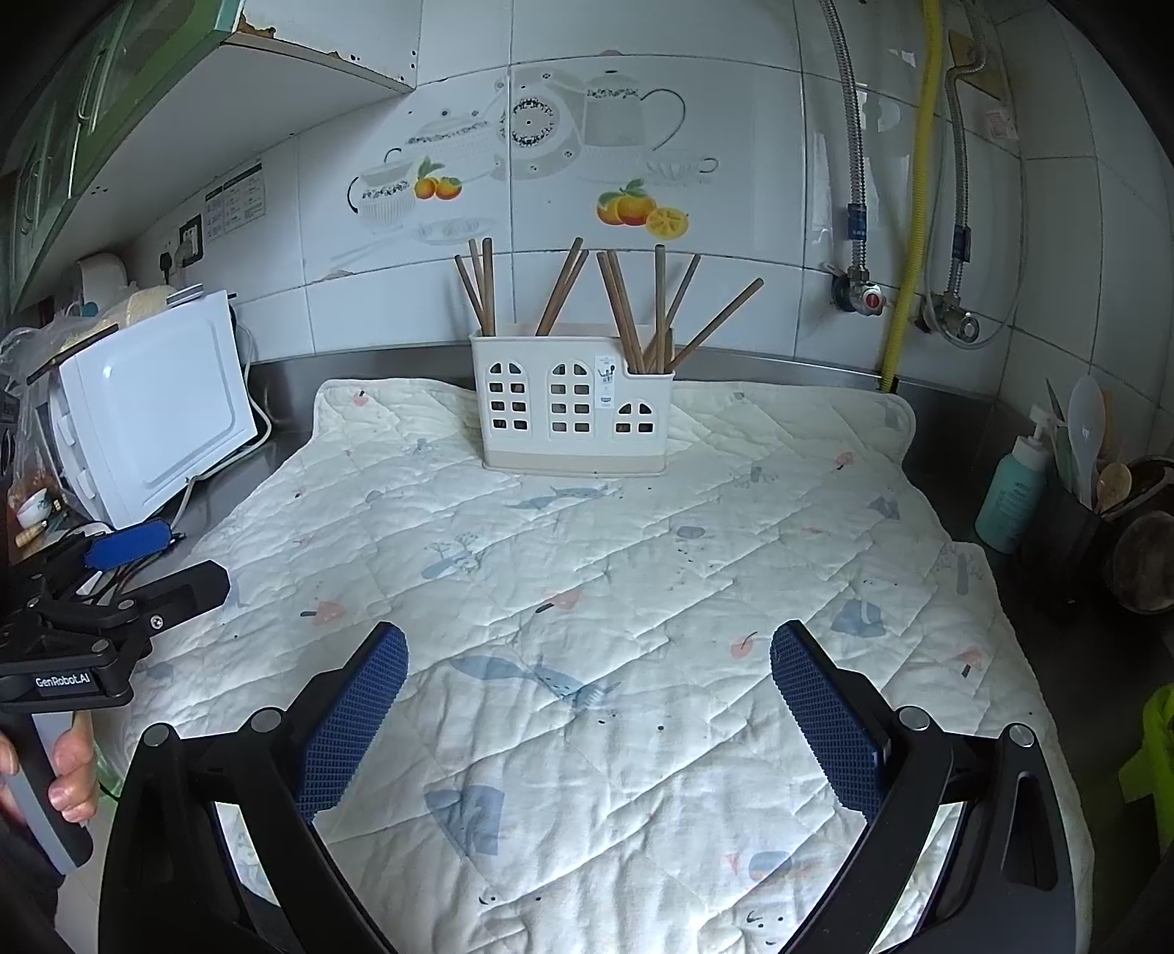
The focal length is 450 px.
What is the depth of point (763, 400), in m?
0.466
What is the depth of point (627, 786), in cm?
19.2
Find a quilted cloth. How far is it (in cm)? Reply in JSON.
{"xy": [588, 766], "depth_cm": 20.2}
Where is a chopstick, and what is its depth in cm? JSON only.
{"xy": [756, 282], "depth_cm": 42.6}
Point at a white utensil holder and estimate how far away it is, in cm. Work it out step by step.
Location: (560, 405)
Opposite edges: (478, 398), (671, 398)
Size in pixels = 671 − 478 = 193 px
Physical size ≈ 18.9 cm
Distance from the camera = focal length × physical size ÷ size in pixels = 450 × 18.9 ÷ 193 = 44.1 cm
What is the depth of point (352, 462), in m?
0.493
